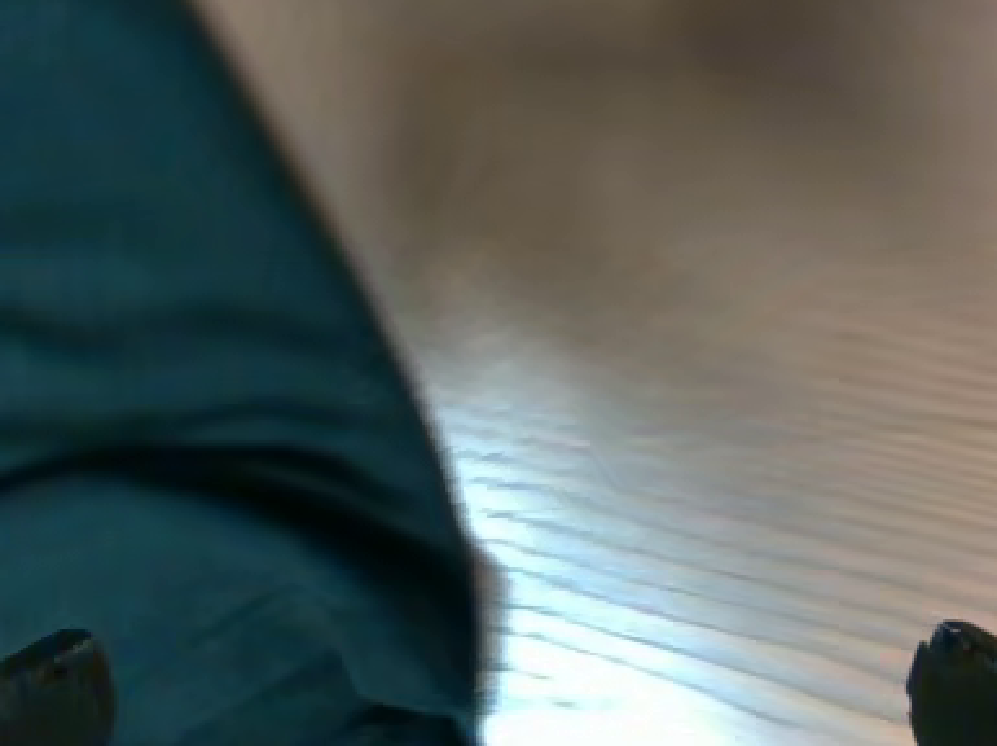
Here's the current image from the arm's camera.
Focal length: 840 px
The gap between the jaw tips and the navy cloth seen at [50, 415] is about 16.4 centimetres.
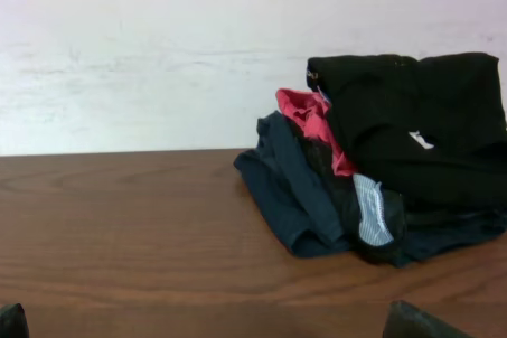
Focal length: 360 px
The gap between the jaw tips and the navy cloth seen at [287, 189] is about 34.9 centimetres.
